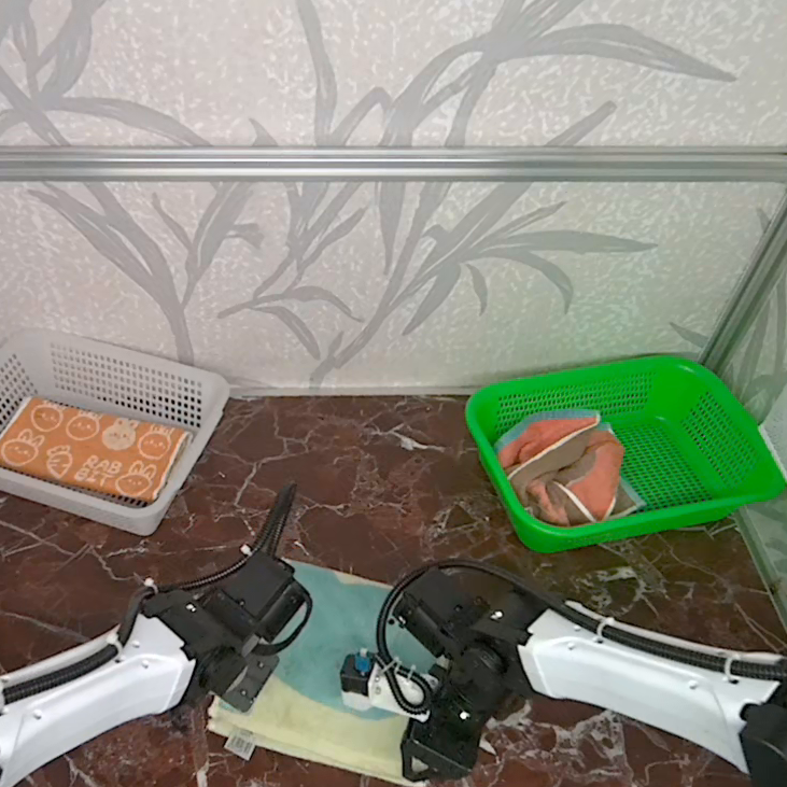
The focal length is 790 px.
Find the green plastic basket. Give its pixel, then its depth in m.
(693, 451), 1.159 m
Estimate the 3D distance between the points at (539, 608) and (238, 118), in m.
0.666
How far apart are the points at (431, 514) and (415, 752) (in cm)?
41.9
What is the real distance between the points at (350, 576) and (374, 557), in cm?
5.5
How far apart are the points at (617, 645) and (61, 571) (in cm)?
71.7
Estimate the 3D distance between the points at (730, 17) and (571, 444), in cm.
53.7
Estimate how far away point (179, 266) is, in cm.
111.1
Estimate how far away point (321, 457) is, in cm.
117.1
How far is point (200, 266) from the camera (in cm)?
111.2
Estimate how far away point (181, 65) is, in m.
0.900
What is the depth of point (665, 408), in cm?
119.2
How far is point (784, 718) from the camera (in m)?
0.456
